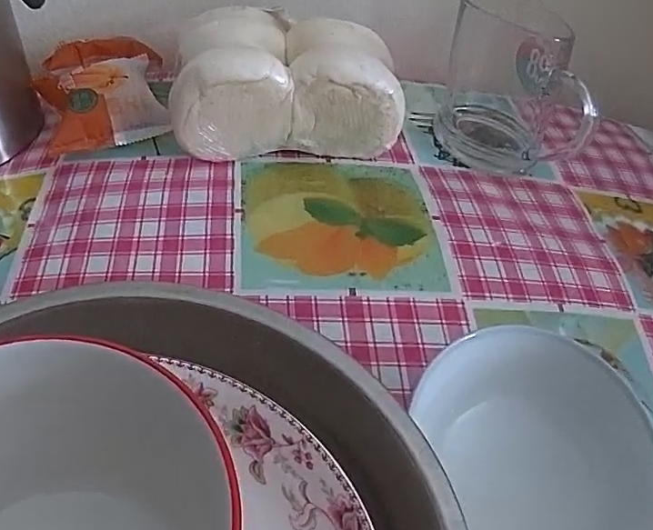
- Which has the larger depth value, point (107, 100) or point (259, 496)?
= point (107, 100)
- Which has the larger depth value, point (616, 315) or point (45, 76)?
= point (45, 76)
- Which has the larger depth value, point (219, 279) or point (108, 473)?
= point (219, 279)
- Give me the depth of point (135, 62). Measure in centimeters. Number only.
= 40.0
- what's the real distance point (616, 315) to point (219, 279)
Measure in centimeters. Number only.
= 23.6
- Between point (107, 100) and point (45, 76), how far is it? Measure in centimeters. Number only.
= 8.2
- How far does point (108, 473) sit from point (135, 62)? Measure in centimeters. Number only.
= 34.7
